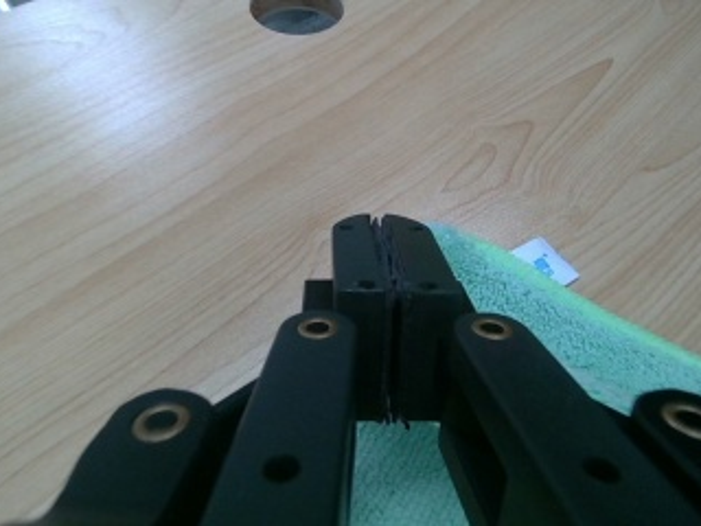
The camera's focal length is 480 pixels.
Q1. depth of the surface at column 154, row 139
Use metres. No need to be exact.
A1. 0.19 m

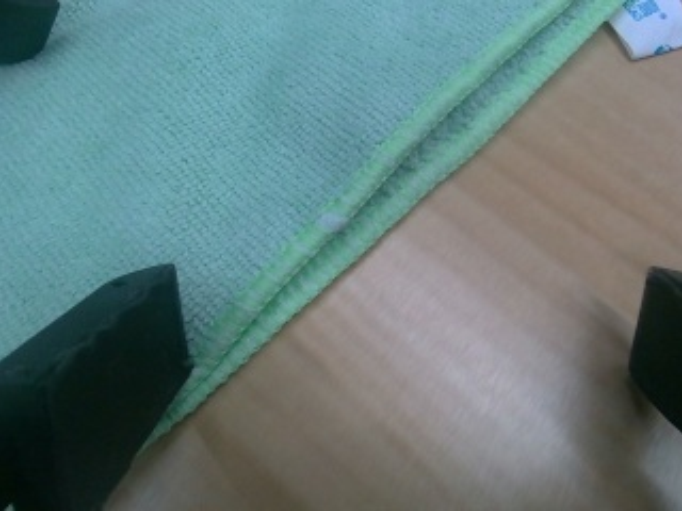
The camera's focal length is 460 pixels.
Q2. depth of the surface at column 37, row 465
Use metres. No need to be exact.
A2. 0.06 m

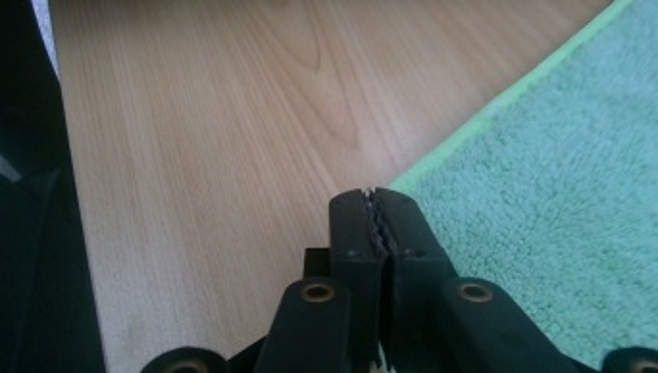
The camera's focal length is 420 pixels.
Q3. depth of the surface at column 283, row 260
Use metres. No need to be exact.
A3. 0.14 m

